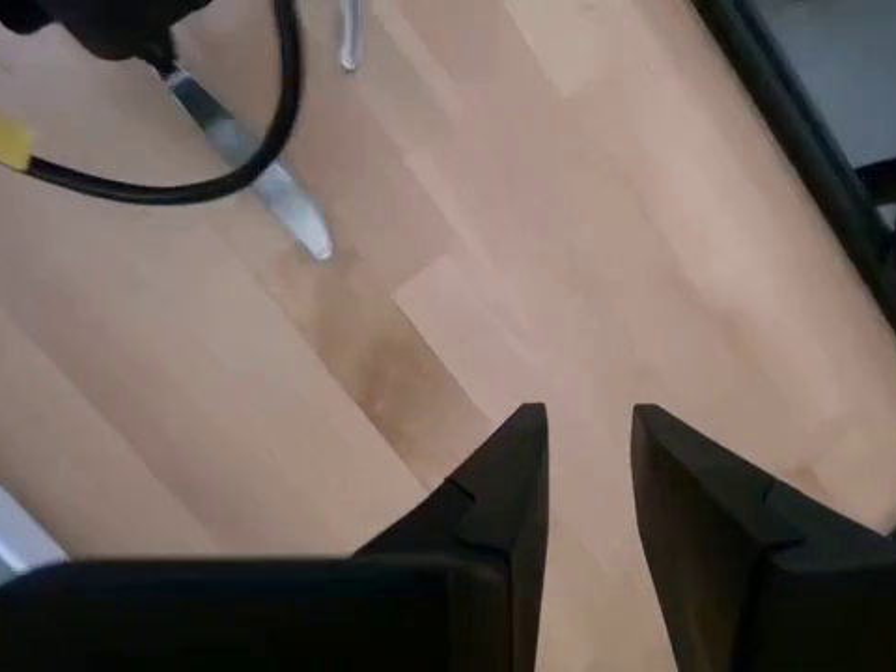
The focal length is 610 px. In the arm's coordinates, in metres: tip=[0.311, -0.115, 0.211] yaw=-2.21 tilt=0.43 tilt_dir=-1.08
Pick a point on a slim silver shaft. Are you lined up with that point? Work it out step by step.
Slim silver shaft: at (279, 189)
Going straight down, the gripper lands at: (470, 380)
Gap right in the picture ≈ -0.097 m
Gap up in the picture ≈ 0.095 m
Picture right, in the arm's axes = (cos(yaw), sin(yaw)) = (cos(-2.21), sin(-2.21)) = (-0.597, -0.803)
Picture up, in the arm's axes = (-sin(yaw), cos(yaw)) = (0.803, -0.597)
Move = gap right × picture right + gap up × picture up = -0.097 × (-0.597, -0.803) + 0.095 × (0.803, -0.597) = (0.134, 0.021) m
Goal = tip + move = (0.311, -0.115) + (0.134, 0.021) = (0.445, -0.094) m
Length of the move = √(0.134² + 0.021²) = 0.136 m
Lined up (within 0.02 m)? 0.136 ≥ 0.02, so no
